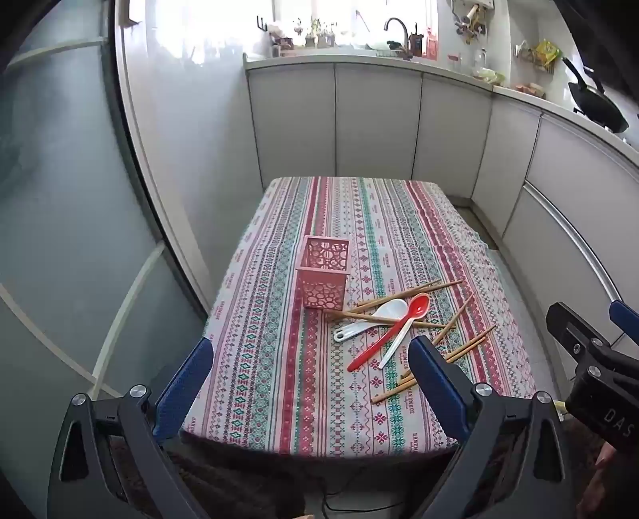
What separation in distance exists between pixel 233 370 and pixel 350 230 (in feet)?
1.342

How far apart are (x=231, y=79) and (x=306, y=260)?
2.862 feet

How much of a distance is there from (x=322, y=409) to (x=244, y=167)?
1015 mm

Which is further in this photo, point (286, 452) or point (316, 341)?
point (316, 341)

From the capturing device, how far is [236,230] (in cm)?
99.1

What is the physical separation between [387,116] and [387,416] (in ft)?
3.842

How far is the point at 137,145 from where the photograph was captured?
258mm

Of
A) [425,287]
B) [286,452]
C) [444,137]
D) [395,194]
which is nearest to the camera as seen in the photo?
[286,452]

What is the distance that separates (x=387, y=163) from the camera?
113.0 cm

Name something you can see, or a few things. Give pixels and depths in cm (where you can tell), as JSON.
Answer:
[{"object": "white spoon", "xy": [393, 309], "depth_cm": 40.8}, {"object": "red spoon", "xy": [389, 333], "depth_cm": 36.7}, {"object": "pink perforated utensil holder", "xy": [324, 278], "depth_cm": 35.8}, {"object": "striped tablecloth", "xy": [280, 359], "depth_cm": 35.4}, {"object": "glass door", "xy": [60, 240]}]

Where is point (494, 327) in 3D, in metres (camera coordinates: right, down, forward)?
(0.349, 0.109, 0.366)

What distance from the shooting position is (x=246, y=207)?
42.87 inches

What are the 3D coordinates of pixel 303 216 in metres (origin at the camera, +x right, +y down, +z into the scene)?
(-0.024, -0.138, 0.632)

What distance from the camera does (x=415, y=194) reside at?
0.710 m

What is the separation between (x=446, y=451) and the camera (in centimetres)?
24.1

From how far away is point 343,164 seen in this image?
1164mm

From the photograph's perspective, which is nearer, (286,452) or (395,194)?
(286,452)

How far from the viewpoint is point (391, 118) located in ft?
3.151
